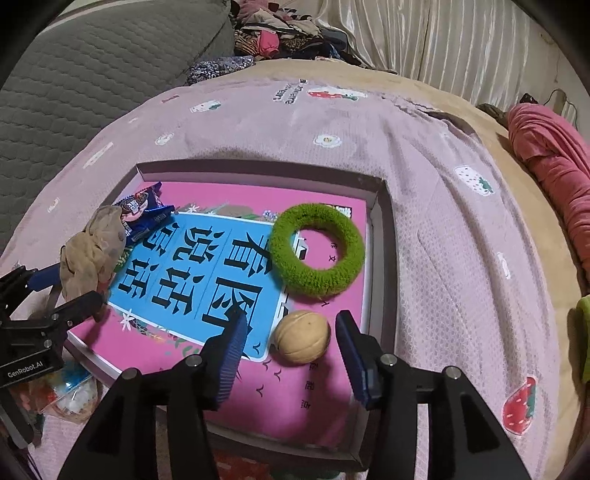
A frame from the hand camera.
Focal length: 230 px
**Question:** Is the breadth of the walnut near (302, 342) smaller than 20 millimeters? Write 1 for yes and 0 for no.
**Answer:** 0

**Question:** The walnut near (302, 342) is how far from the blue title panel near (191, 273)? In millimetres, please.
**Answer:** 109 millimeters

**Question:** I want to know how far the blue title panel near (191, 273) is from the camera. In millimetres, please.
**Answer:** 173 millimeters

